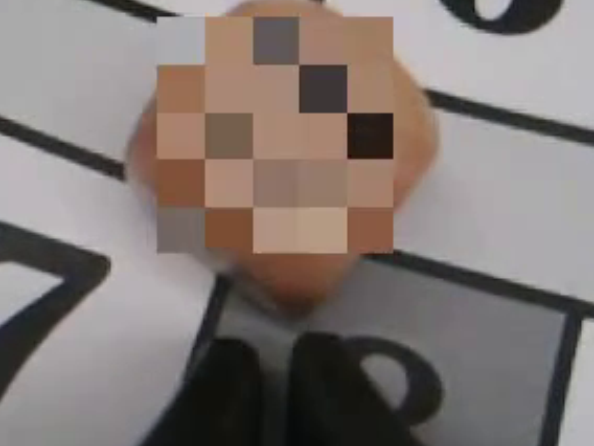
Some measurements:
The z-distance from the camera to the surface at x=438, y=421 is 13.5cm.
The z-distance from the camera to the surface at x=448, y=17 is 14.5cm.
The z-distance from the camera to the surface at x=532, y=264 is 13.9cm.
The z-distance from the camera to the surface at x=145, y=70 is 14.1cm.
The z-distance from the camera to the surface at x=109, y=277 is 13.6cm.
The z-distance from the camera to the surface at x=32, y=112 is 13.9cm.
